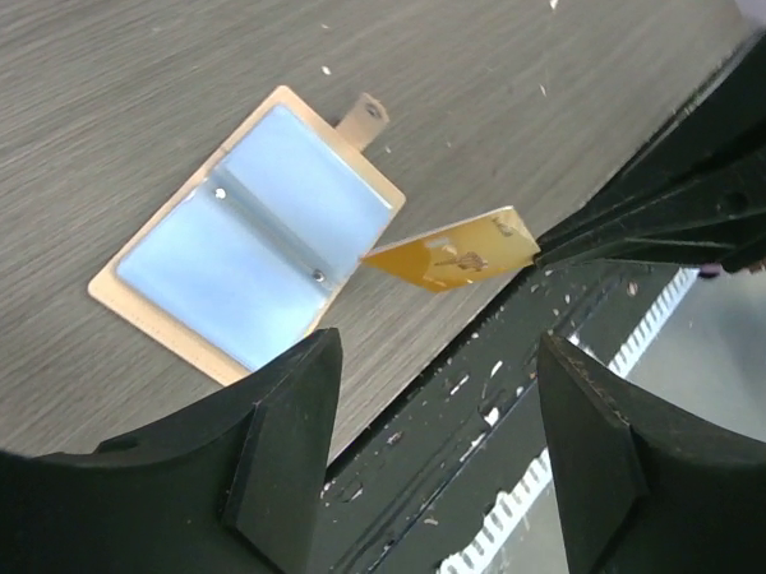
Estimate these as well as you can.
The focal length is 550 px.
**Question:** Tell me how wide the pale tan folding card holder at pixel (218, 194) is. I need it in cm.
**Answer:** 10.1 centimetres

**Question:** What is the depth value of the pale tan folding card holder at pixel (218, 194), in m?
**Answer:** 0.297 metres

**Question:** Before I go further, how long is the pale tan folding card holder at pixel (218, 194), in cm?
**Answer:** 19.2 centimetres

